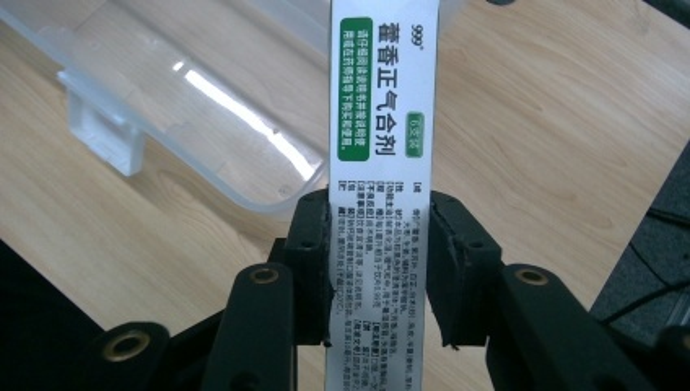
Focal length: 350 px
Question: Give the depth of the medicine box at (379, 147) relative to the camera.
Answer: 95 millimeters.

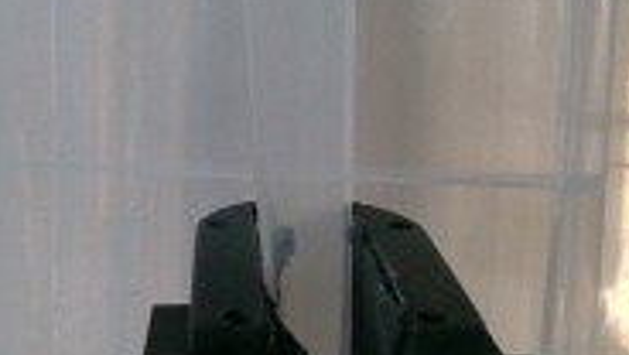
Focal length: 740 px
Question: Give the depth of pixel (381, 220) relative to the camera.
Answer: 108 millimeters.

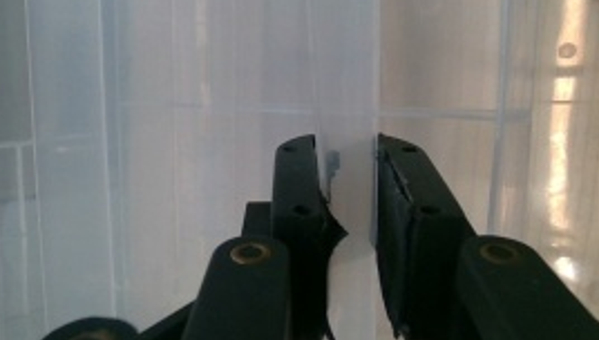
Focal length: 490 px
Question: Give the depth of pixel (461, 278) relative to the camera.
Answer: 72 millimeters.

